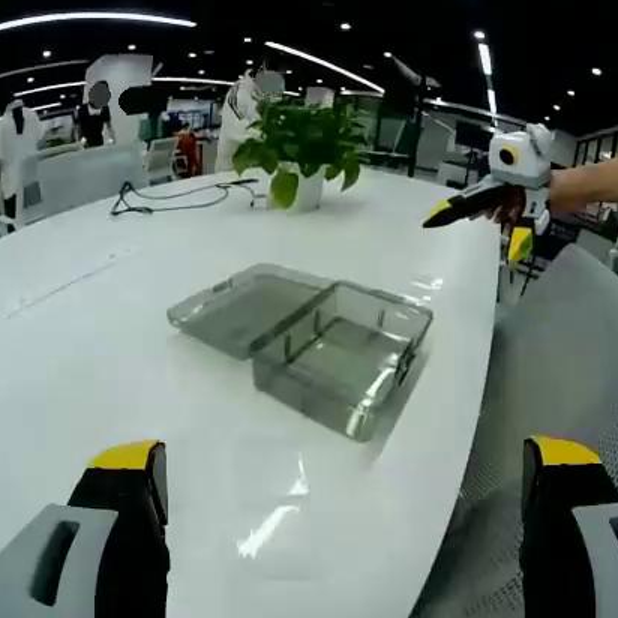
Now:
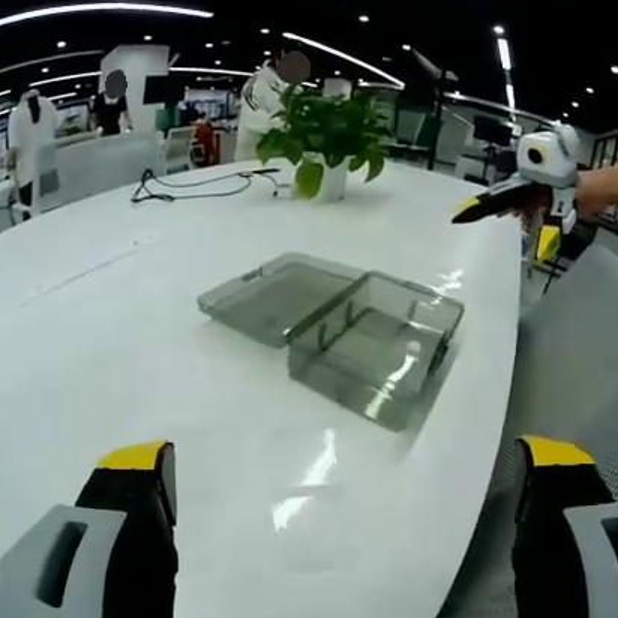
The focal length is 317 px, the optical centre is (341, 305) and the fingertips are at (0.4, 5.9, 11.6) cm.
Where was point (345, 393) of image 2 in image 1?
[310, 404]
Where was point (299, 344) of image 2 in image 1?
[264, 355]
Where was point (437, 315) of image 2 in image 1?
[411, 324]
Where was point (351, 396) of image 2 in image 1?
[317, 407]
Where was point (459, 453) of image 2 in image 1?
[428, 463]
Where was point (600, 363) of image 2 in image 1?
[579, 367]
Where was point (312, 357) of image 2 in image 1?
[278, 368]
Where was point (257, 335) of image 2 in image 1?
[224, 347]
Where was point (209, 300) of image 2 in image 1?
[179, 313]
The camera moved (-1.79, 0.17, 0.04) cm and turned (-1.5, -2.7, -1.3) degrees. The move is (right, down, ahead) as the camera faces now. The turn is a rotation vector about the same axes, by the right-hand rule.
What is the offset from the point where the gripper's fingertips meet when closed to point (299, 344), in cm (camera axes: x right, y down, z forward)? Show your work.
Same point in image 1: (264, 355)
Lens distortion: too large to triangulate
Depth ~ 24.4 cm
Right of the camera = (x - centre x) * depth / focal length = (299 - 341) * 24.4 / 317 = -3.2 cm
Down from the camera = (y - centre y) * depth / focal length = (344 - 305) * 24.4 / 317 = 3.0 cm
Offset = (right, down, depth) - fingertips = (-3.2, 3.0, 24.4) - (0.4, 5.9, 11.6) = (-3.6, -2.9, 12.8) cm
Would the fingertips close on that exact spot? no
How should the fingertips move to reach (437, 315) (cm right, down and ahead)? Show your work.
Same point in image 1: (411, 324)
Lens distortion: too large to triangulate
Depth ~ 33.7 cm
Right of the camera ~ 10.5 cm
Down from the camera ~ 1.2 cm
Offset = (right, down, depth) - fingertips = (10.5, 1.2, 33.7) - (0.4, 5.9, 11.6) = (10.1, -4.7, 22.1) cm
Would the fingertips close on that exact spot? no
